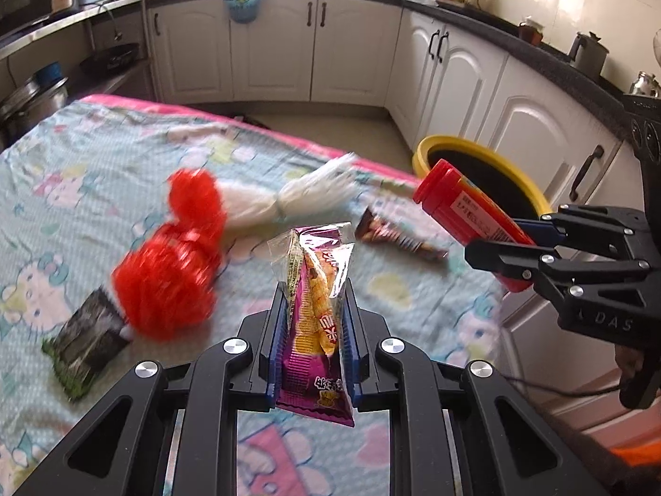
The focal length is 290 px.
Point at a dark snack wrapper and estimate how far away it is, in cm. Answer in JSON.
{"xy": [374, 228], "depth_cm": 24.3}
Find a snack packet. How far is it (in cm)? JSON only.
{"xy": [313, 256], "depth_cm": 11.4}
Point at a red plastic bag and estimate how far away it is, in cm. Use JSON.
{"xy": [164, 281], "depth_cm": 15.1}
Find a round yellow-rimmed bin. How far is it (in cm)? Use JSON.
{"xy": [494, 174], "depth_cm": 47.9}
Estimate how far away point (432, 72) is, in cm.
93.2
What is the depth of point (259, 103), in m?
1.455
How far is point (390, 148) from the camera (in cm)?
136.2
